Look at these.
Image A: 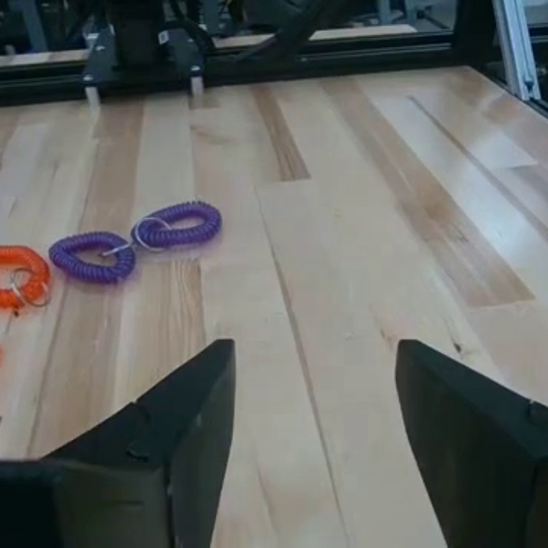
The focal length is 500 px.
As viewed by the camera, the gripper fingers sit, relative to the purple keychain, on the right.
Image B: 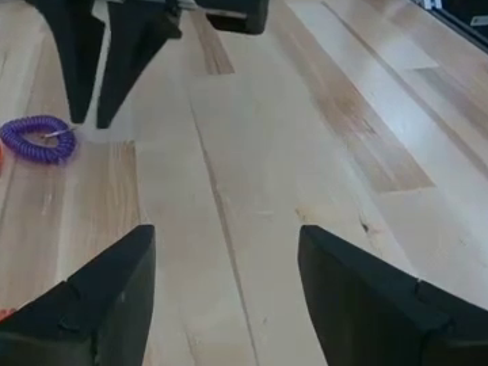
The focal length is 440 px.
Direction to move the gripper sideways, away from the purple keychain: right.
